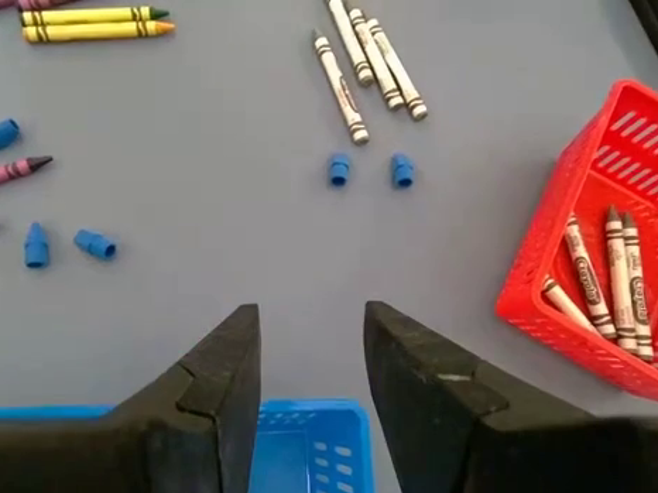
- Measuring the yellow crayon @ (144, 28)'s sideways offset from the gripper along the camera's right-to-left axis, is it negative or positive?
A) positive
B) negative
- A)
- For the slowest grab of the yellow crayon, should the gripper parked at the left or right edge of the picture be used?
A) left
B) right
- B)
